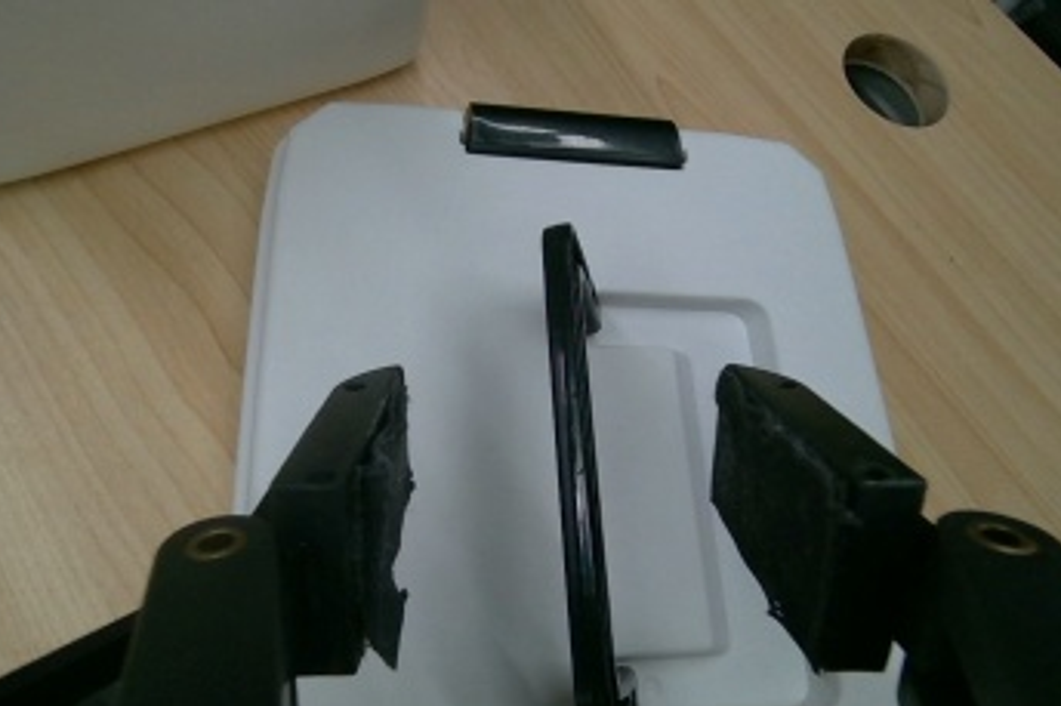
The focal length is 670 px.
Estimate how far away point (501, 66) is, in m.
0.247
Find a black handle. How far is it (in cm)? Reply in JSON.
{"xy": [572, 463], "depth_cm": 12.8}
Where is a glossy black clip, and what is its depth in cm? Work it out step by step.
Location: (572, 134)
Edges: (464, 127), (679, 146)
Size in the image = sqrt((679 - 464)**2 + (146 - 127)**2) = 216 px
Real size ~ 6.8 cm
Depth = focal length * real size / size in the image = 670 * 6.8 / 216 = 21.1 cm
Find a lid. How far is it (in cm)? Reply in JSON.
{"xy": [362, 279], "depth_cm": 17.8}
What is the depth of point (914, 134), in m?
0.273
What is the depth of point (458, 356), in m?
0.175
